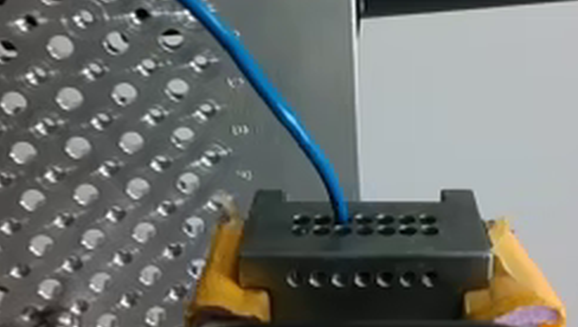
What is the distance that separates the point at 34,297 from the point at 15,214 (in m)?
0.038

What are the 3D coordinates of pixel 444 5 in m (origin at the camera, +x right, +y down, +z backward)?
(0.071, -0.072, -0.320)

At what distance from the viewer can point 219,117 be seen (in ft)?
0.960

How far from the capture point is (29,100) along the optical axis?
0.282 meters

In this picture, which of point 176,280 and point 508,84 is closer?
point 176,280

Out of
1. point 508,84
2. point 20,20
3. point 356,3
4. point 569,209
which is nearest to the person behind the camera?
point 20,20

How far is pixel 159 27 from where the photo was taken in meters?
0.278

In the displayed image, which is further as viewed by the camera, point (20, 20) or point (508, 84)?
point (508, 84)

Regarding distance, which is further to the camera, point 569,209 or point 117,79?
point 569,209

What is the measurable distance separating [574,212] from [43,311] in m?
0.450

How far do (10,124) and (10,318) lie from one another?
0.085 meters

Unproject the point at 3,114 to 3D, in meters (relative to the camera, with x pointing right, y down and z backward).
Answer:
(-0.108, -0.019, -0.282)

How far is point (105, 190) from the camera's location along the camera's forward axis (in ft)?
0.975

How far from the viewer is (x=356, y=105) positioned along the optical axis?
298mm

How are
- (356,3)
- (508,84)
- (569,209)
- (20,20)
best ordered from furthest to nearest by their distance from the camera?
(569,209) > (508,84) > (356,3) > (20,20)

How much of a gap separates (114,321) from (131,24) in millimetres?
129

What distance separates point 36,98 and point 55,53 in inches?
0.75

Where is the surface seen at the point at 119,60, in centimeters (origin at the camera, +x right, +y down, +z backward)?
(-6.5, -4.0, -28.0)

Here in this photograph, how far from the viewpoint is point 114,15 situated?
27.5 centimetres

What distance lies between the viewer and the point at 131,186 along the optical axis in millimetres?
298

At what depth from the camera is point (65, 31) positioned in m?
0.275

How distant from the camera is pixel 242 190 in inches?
12.00
